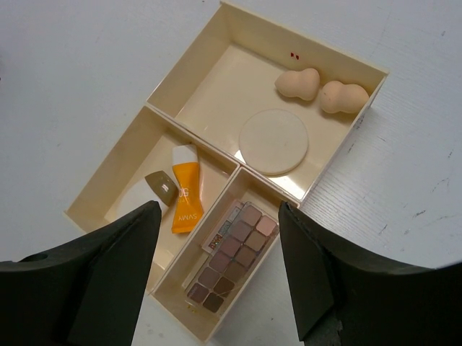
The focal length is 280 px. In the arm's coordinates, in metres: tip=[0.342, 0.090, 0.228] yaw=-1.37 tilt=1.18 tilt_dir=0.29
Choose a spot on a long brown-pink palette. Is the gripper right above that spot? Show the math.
Long brown-pink palette: at (253, 231)
Going straight down, the gripper lands at: (258, 236)
Offset right in the picture ≈ -0.006 m
Offset up in the picture ≈ 0.006 m
Picture right, in the arm's axes = (cos(yaw), sin(yaw)) = (cos(-1.37), sin(-1.37)) = (0.199, -0.980)
Picture up, in the arm's axes = (-sin(yaw), cos(yaw)) = (0.980, 0.199)
Move = offset right * picture right + offset up * picture up = -0.006 * (0.199, -0.980) + 0.006 * (0.980, 0.199) = (0.005, 0.007) m
Target = tip + move = (0.342, 0.090) + (0.005, 0.007) = (0.347, 0.097) m
Length of the move = sqrt(0.005^2 + 0.007^2) = 0.009 m
Lined up (within 0.02 m)? 0.009 < 0.02, so yes
